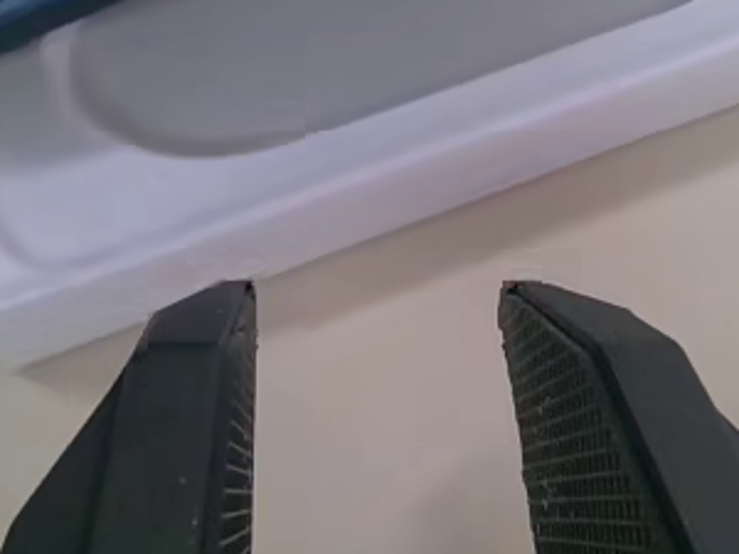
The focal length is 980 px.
Which sits closer to the camera, the spot at pixel (210, 550) or the spot at pixel (715, 237), in this frame?
=> The spot at pixel (210, 550)
Which sits closer to the camera, the spot at pixel (543, 254) or the spot at pixel (131, 382), in this frame?
=> The spot at pixel (131, 382)
Which sits closer to the camera, the spot at pixel (520, 390) or the spot at pixel (168, 353), in this frame?
=> The spot at pixel (168, 353)
What's the distance to the spot at pixel (151, 173) from the camera position in inches?
=> 6.1in
Distance between the spot at pixel (131, 382) and the spot at pixel (151, 173) please
Measure in inches.
=> 3.4in
